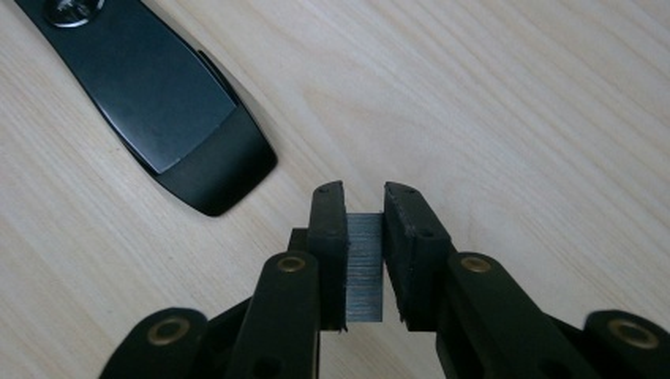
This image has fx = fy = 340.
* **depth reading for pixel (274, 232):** 15 cm
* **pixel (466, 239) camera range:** 15 cm
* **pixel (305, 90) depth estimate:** 15 cm
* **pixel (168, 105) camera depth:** 14 cm
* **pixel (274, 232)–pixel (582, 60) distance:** 16 cm
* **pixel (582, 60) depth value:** 15 cm
